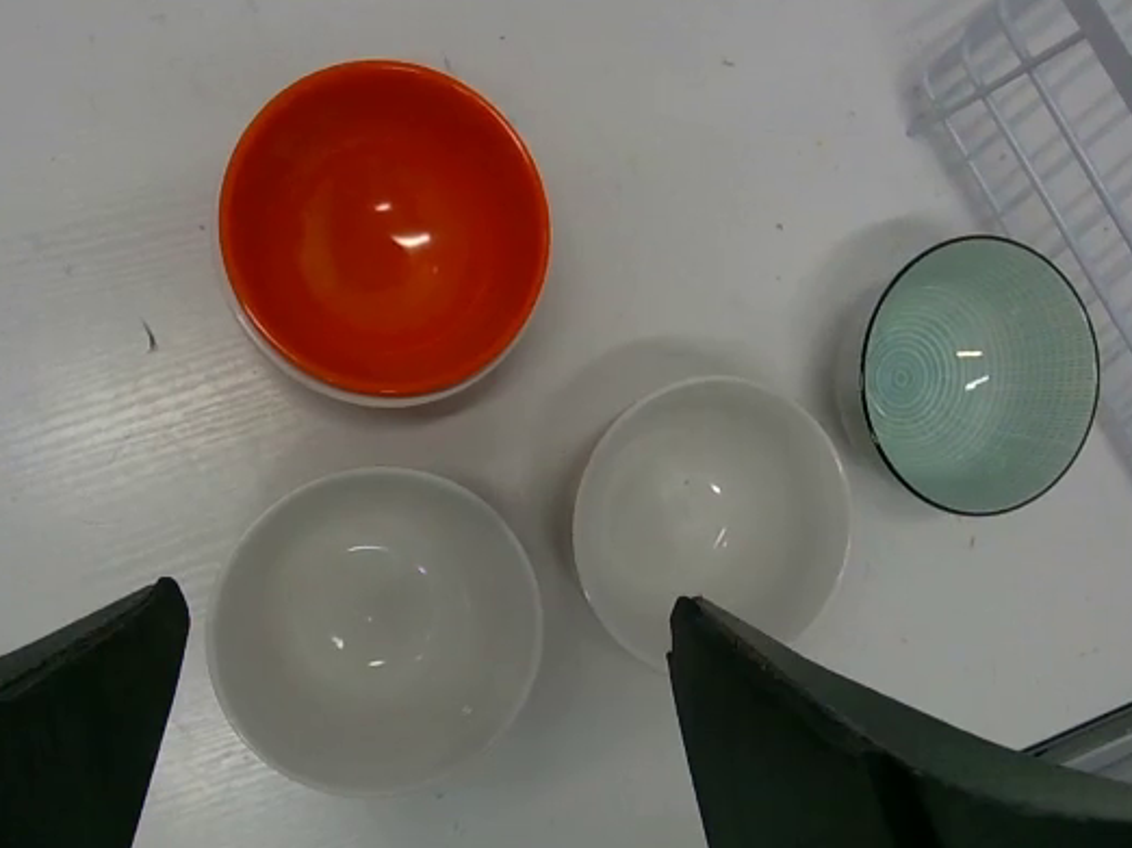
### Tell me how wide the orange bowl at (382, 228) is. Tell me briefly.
Looks like 11.2 cm.

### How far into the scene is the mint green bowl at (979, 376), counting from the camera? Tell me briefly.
38.8 cm or so.

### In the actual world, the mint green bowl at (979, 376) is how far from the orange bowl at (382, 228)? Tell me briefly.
About 28.2 cm.

